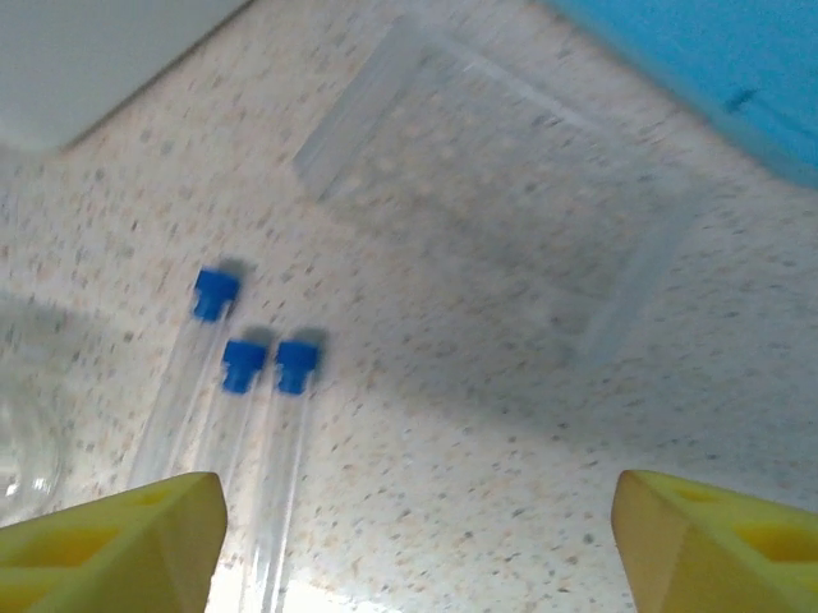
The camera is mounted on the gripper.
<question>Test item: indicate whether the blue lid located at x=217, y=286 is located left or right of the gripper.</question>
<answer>The blue lid located at x=217, y=286? left.</answer>
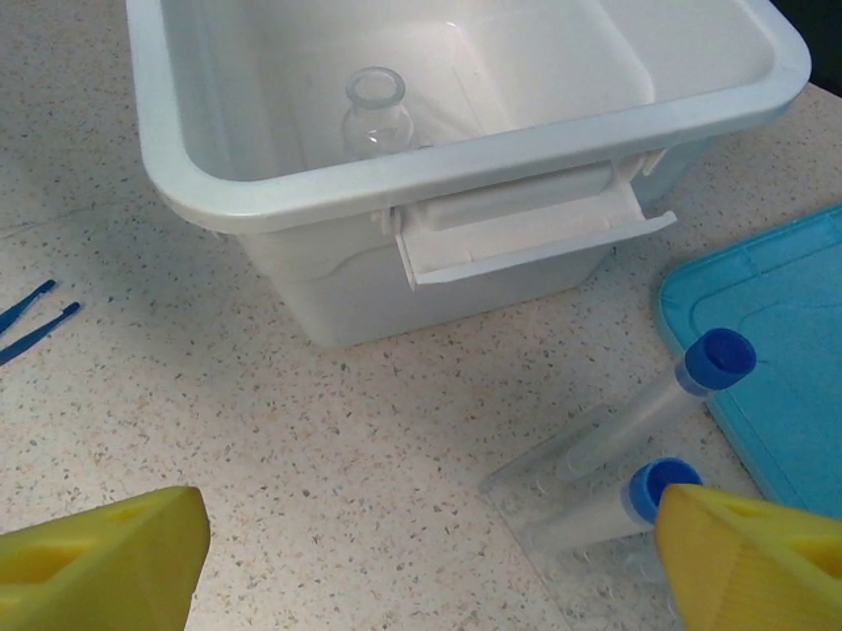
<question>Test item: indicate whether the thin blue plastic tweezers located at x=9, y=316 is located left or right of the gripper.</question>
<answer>The thin blue plastic tweezers located at x=9, y=316? left.</answer>
